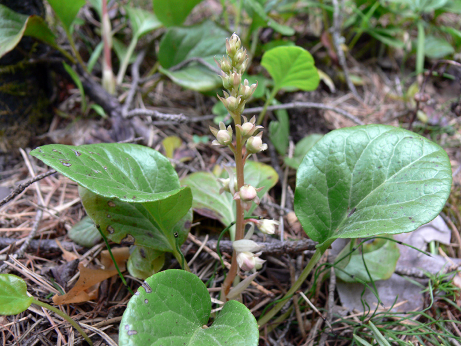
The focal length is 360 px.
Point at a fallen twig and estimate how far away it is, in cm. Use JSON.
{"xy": [305, 105], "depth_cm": 23.1}
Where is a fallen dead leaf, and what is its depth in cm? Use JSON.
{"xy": [84, 286], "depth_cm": 14.9}
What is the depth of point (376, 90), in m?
0.30
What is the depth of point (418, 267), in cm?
17.7
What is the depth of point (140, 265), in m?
0.16
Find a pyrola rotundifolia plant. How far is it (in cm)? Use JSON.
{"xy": [251, 146], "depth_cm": 12.7}
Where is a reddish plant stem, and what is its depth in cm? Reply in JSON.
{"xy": [238, 210], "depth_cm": 13.7}
